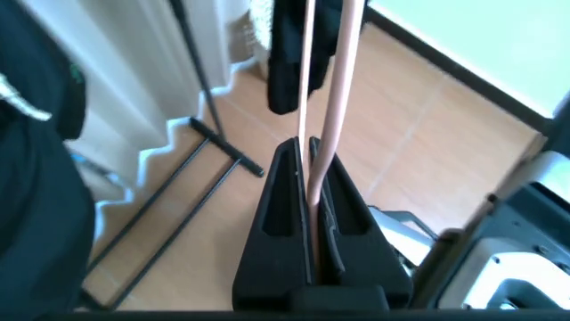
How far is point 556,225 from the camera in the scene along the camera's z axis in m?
0.332

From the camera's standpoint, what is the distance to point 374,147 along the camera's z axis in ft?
4.218

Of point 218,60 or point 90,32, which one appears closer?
point 90,32

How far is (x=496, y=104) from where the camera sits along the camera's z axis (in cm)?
135.6

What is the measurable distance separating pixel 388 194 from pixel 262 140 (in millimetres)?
585

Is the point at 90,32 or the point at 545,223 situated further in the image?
the point at 90,32

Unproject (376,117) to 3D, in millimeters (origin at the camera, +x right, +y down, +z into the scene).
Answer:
(432, -199, 1333)

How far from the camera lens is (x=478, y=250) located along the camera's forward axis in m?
0.318

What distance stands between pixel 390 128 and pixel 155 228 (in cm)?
108.9

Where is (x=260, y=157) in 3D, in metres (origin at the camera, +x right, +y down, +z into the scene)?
(-0.093, -0.013, 1.241)

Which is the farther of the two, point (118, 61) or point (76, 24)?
point (118, 61)

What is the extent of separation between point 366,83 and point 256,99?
0.530 metres

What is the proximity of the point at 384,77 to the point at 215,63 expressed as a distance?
802mm

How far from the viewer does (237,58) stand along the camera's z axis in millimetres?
1301

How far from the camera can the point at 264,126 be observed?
1291 mm

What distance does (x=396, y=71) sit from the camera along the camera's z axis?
4.639ft

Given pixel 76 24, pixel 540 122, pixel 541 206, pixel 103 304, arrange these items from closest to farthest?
1. pixel 541 206
2. pixel 76 24
3. pixel 103 304
4. pixel 540 122

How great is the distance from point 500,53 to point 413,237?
0.880 meters

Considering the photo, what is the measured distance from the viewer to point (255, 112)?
1310 millimetres

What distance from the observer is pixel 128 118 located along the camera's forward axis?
0.905 m

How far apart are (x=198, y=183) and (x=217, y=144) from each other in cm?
18.3

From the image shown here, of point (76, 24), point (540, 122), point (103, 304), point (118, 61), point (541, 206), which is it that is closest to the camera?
point (541, 206)

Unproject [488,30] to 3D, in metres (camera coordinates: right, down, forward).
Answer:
(0.833, -0.523, 1.158)
